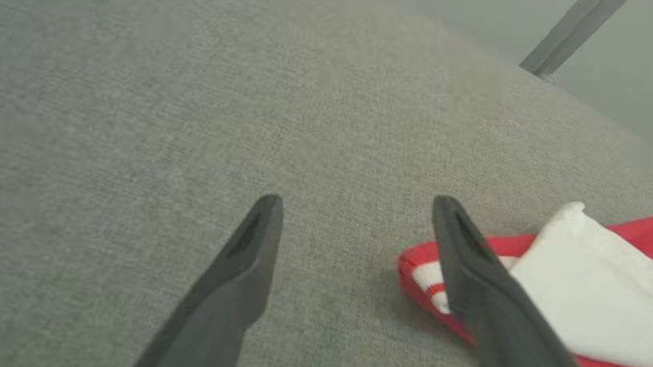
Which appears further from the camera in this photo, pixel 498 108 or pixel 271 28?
pixel 498 108

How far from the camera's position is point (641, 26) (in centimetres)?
58.1

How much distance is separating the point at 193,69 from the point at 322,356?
0.475 feet

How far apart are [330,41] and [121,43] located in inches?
4.64

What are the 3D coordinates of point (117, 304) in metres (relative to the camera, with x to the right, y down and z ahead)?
(-0.067, 0.039, 0.126)

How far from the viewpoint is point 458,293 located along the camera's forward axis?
0.09 metres

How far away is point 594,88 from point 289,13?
66.5 cm

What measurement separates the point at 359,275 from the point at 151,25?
6.45 inches

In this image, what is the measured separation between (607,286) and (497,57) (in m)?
0.24

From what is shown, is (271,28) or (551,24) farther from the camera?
(551,24)

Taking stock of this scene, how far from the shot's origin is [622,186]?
273mm

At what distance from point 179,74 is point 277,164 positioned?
0.07m

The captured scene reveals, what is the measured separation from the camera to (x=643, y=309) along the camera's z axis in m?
0.15

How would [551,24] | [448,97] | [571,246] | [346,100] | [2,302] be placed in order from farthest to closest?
[551,24] > [448,97] > [346,100] > [571,246] > [2,302]

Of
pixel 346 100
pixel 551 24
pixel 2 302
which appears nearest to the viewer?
pixel 2 302

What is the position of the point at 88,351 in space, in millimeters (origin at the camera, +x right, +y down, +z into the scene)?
(-71, 50, 117)

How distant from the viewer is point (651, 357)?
0.14 meters

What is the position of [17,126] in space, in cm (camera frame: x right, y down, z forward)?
(-11.7, -2.2, 14.9)

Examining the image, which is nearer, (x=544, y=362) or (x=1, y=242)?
(x=544, y=362)

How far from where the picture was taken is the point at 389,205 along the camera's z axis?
183 millimetres

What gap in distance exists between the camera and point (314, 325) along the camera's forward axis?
0.14 m

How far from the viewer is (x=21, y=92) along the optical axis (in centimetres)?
15.8

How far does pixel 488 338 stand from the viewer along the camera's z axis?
0.240 feet
